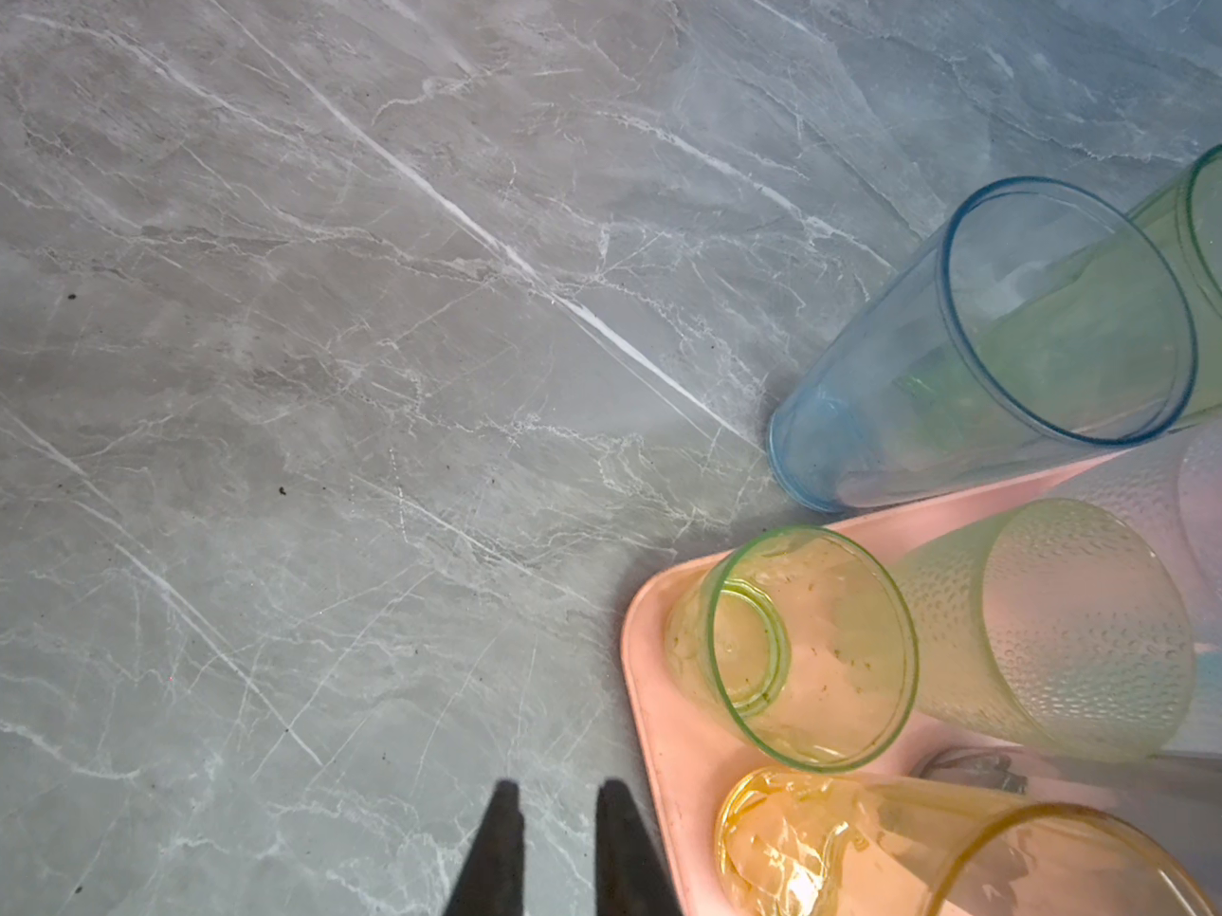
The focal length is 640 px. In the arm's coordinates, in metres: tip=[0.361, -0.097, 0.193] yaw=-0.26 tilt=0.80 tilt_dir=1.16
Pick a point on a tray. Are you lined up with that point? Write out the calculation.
Tray: pixel (695, 757)
Where the gripper would land, going straight down: (497, 733)
Gap right in the picture: about 0.083 m
Gap up in the picture: about -0.009 m
Picture right, in the arm's axes = (cos(yaw), sin(yaw)) = (cos(-0.26), sin(-0.26)) = (0.966, -0.257)
Picture up, in the arm's axes = (-sin(yaw), cos(yaw)) = (0.257, 0.966)
Move = gap right * picture right + gap up * picture up = 0.083 * (0.966, -0.257) + (-0.009) * (0.257, 0.966) = (0.078, -0.030) m
Target = tip + move = (0.361, -0.097) + (0.078, -0.030) = (0.439, -0.127) m
Length of the move = sqrt(0.078^2 + (-0.030)^2) = 0.084 m
Lined up (within 0.02 m)? 0.084 >= 0.02, so no
